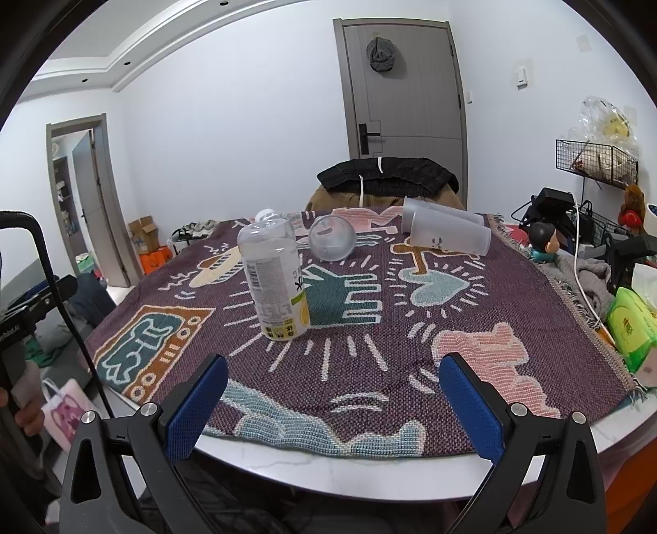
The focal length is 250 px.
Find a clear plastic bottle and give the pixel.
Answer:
(277, 279)

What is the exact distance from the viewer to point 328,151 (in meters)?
1.663

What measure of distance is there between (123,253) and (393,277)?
9.873 feet

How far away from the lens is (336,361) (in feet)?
0.820

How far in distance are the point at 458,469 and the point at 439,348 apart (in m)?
0.130

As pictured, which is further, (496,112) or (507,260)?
(496,112)

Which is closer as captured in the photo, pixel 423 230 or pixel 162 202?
pixel 423 230

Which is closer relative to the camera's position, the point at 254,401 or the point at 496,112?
the point at 254,401

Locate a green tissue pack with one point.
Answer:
(630, 329)

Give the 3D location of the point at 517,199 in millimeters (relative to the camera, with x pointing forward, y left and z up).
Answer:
(955, -914, 409)

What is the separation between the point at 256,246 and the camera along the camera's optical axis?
23.7 centimetres

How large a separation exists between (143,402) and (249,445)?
0.143m

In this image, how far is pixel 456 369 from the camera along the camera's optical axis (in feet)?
0.291

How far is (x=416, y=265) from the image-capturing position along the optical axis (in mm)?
414

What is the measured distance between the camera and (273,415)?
195 mm

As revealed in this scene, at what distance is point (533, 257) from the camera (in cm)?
36.3

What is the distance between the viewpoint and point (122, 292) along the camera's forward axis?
2172mm

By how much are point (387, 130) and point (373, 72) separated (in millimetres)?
462

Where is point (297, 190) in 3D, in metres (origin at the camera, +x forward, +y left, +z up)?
(1.841, 0.268, 0.704)
